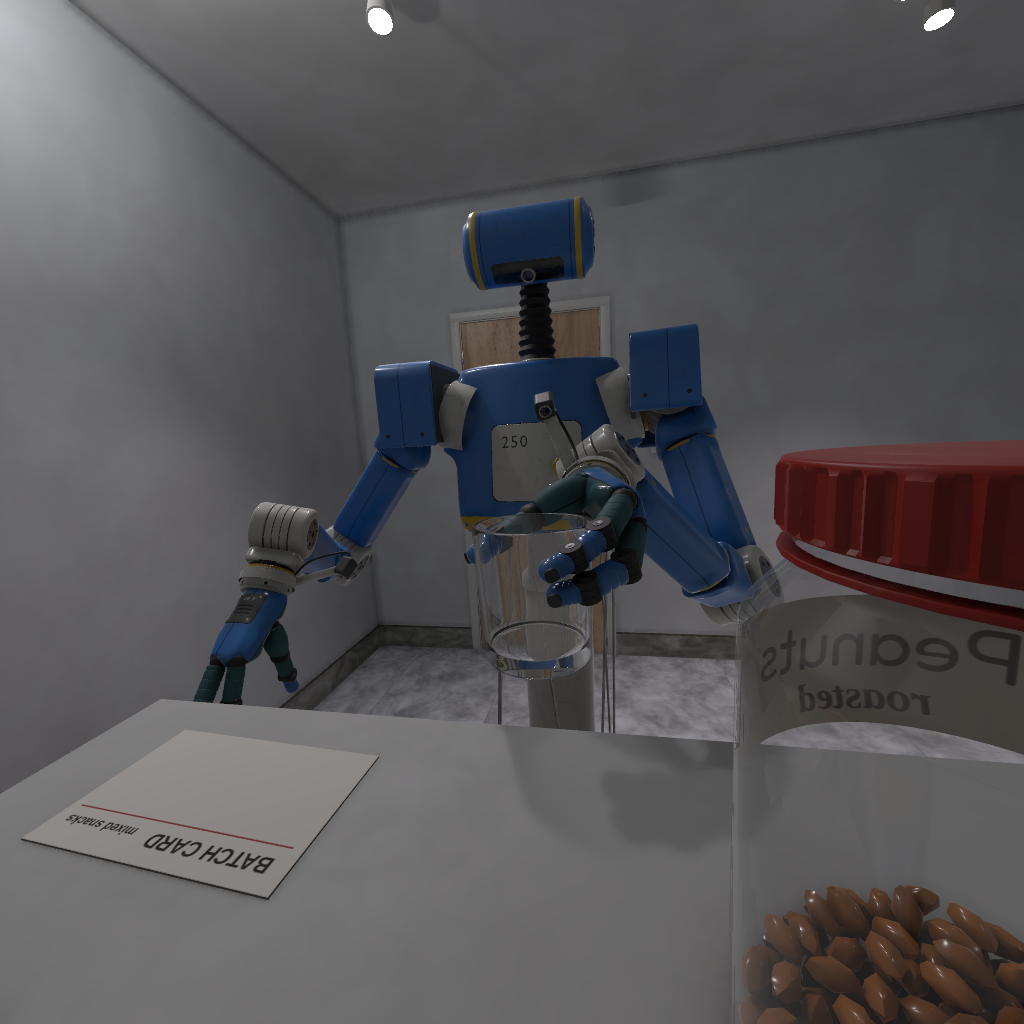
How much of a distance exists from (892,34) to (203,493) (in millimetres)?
2996

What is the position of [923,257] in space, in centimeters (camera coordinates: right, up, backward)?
(194.7, 120.4, -217.0)

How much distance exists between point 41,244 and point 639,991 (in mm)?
1959

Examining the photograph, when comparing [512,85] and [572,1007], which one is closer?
[572,1007]

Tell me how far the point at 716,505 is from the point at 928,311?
2486 millimetres

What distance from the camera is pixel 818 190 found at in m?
2.21

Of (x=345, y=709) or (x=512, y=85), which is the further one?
(x=345, y=709)

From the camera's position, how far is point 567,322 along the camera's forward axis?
253.3cm

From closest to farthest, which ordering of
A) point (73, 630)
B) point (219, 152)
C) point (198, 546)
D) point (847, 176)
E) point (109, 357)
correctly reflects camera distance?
point (73, 630) < point (109, 357) < point (198, 546) < point (219, 152) < point (847, 176)

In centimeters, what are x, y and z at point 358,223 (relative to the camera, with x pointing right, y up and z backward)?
(-89.4, 168.0, -267.1)

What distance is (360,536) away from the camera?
88.6 centimetres

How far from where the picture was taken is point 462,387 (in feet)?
2.66

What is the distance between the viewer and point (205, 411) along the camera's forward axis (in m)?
1.77

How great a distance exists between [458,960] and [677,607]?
2735 millimetres

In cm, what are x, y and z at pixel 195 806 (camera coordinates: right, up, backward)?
(-14.4, -13.4, -20.9)

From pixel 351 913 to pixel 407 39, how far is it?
2218mm

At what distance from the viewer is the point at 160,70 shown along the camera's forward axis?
5.256 feet

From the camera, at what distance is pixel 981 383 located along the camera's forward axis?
2.20 meters

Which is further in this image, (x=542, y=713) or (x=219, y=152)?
(x=219, y=152)

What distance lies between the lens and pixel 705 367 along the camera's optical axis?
2.43m

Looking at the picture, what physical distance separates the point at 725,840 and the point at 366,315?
303.8 cm

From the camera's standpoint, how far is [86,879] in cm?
17.6

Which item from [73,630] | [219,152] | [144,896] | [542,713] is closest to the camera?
[144,896]
